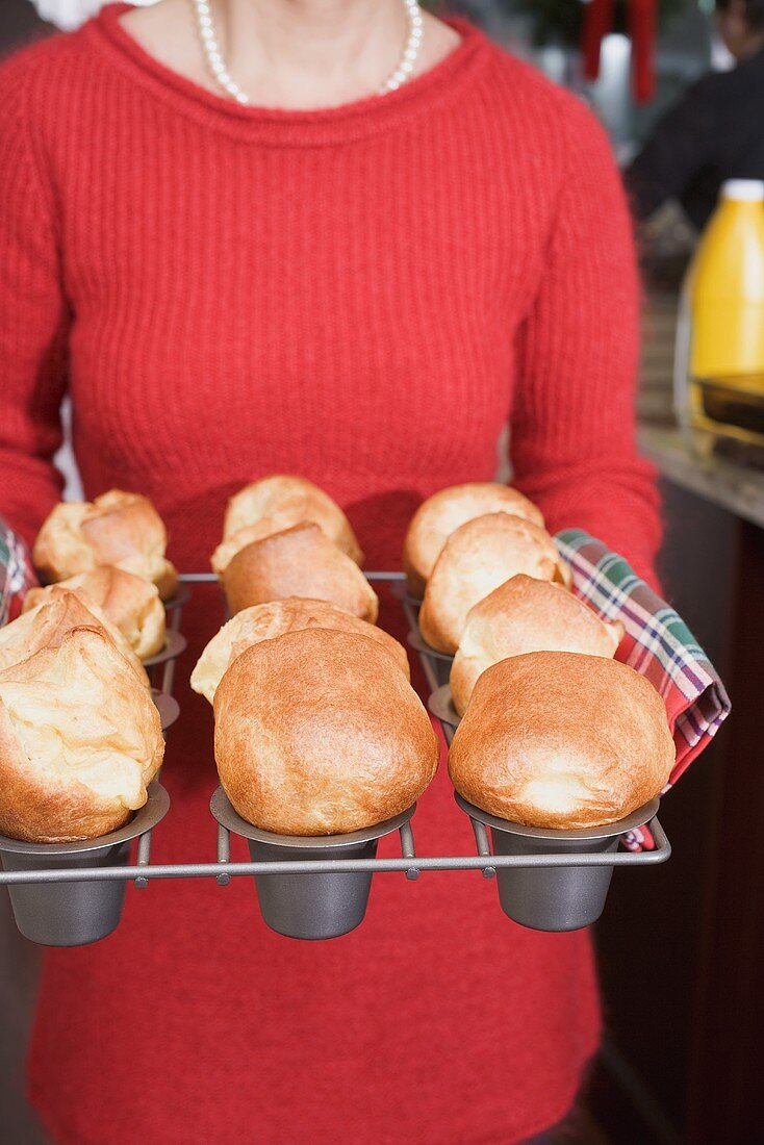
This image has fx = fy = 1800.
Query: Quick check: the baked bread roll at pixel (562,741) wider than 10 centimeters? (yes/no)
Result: no
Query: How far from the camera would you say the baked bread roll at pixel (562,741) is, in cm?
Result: 70.5
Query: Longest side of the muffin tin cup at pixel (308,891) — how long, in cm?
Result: 7.1
